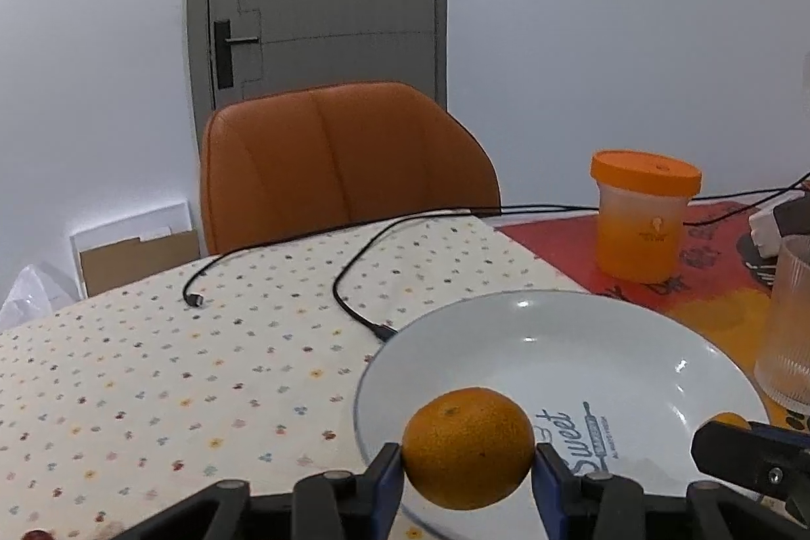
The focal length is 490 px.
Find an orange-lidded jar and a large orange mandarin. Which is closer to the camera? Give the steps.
Orange-lidded jar: pixel (644, 215), depth ~ 38.7 cm
Large orange mandarin: pixel (468, 449), depth ~ 13.6 cm
Comparison: 13.6 < 38.7
Closer to the camera: large orange mandarin
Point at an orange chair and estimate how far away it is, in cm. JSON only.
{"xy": [345, 163], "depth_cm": 65.8}
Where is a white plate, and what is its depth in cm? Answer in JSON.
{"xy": [542, 347], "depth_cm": 30.1}
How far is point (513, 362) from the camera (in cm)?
29.4
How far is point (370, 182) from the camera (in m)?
0.684
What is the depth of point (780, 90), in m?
0.593
